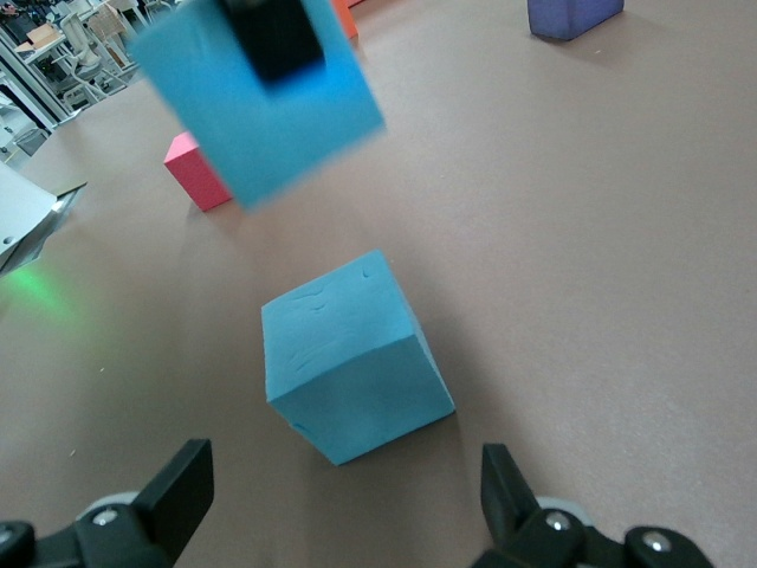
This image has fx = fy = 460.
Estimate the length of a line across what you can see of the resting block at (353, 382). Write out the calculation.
Actual span ≈ 8.1 cm
Edge pixels: (305, 284), (383, 443)
Span in pixels = √((383 - 305)² + (443 - 284)²) = 177 px
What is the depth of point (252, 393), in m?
0.266
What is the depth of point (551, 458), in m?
0.180
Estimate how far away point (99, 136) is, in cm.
87.6
